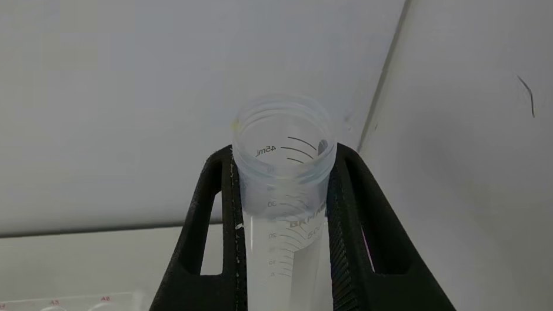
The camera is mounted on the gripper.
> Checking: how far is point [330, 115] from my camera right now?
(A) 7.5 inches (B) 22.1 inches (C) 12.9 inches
C
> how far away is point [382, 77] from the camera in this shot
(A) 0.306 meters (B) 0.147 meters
A
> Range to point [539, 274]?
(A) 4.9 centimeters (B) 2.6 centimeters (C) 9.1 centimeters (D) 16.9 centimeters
D
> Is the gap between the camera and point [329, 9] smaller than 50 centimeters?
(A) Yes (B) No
A
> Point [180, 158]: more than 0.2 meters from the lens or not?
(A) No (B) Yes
B
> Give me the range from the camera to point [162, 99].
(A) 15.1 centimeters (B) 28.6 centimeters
B
